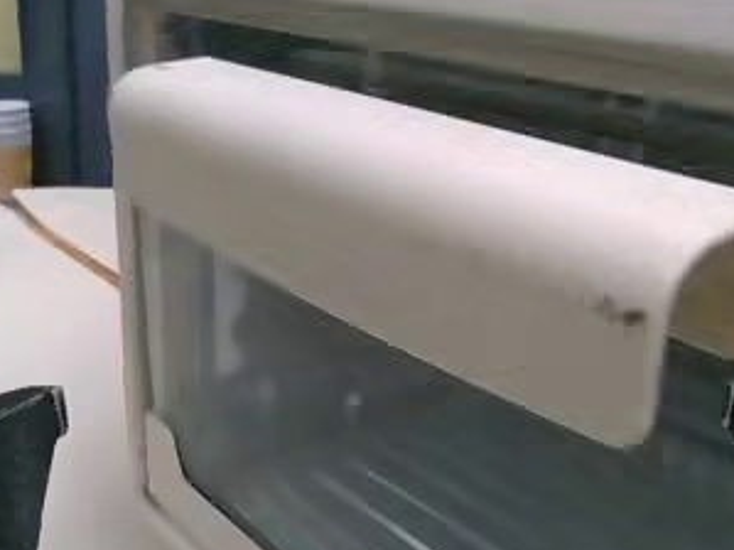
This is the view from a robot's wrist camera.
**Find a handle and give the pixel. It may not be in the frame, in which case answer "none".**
(x=445, y=232)

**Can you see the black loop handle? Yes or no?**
No.

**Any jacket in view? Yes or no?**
No.

